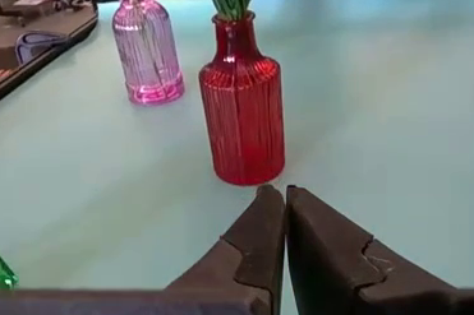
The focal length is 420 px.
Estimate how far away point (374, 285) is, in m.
0.06
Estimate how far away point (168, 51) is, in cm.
44.0
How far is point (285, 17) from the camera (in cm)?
66.1
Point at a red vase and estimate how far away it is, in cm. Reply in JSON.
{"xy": [239, 78], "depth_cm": 28.5}
